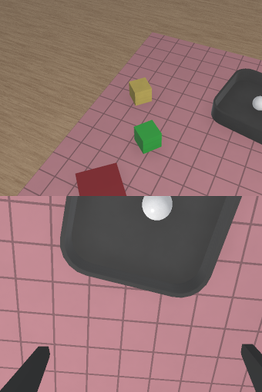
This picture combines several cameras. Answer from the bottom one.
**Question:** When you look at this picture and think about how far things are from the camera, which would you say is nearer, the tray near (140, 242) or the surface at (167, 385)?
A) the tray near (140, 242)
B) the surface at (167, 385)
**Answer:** A

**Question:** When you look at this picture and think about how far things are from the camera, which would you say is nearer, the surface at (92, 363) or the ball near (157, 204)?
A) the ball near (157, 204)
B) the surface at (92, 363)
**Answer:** A

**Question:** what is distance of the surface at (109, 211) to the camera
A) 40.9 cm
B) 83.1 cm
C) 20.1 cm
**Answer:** A

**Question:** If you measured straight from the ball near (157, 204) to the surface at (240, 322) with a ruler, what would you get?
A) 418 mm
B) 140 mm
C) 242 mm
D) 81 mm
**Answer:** C

